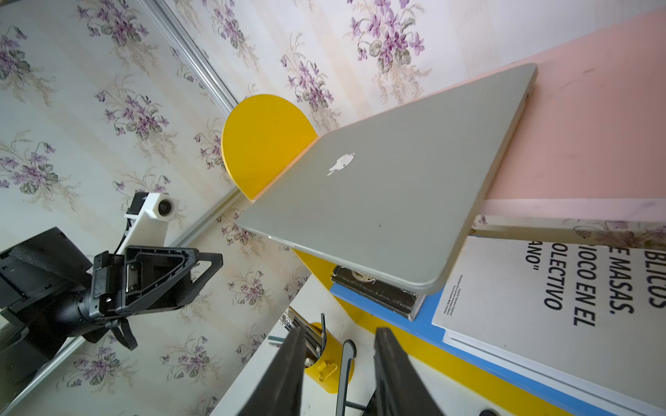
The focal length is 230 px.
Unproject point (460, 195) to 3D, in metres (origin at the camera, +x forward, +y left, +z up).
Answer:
(0.126, -0.068, 0.006)

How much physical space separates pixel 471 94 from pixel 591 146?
0.343 ft

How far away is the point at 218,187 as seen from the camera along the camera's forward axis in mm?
720

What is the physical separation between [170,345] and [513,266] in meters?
0.840

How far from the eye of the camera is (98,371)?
572 mm

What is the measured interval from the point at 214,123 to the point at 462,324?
764 millimetres

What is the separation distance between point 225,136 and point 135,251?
0.213 meters

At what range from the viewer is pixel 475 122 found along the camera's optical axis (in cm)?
16.8

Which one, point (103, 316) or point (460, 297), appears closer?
point (103, 316)

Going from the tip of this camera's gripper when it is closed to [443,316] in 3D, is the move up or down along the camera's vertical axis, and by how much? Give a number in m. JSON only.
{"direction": "down", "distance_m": 0.089}

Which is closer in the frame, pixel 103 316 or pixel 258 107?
pixel 103 316

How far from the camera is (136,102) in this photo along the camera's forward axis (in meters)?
0.592

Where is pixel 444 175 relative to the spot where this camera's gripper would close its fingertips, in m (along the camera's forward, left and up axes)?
(0.050, -0.067, 0.069)

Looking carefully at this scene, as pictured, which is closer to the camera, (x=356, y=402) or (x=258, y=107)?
(x=258, y=107)

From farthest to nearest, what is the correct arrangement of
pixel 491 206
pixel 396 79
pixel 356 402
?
pixel 356 402
pixel 396 79
pixel 491 206

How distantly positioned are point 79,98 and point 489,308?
0.884 m

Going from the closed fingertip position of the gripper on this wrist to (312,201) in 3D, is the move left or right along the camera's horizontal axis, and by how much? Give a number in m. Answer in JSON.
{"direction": "left", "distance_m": 0.022}

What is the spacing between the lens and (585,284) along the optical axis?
260 millimetres

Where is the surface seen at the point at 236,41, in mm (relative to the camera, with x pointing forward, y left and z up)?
(545, 229, 360)

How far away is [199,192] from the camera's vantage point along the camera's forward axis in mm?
689

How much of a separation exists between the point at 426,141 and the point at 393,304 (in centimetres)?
30.1

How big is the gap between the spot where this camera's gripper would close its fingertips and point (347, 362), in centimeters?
36.0

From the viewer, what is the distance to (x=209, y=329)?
720 millimetres

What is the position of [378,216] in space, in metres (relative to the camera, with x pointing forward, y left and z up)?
(0.152, -0.029, -0.006)

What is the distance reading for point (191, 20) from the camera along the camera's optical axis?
1.910ft

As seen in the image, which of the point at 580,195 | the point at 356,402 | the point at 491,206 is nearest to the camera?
the point at 580,195

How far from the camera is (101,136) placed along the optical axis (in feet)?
1.822
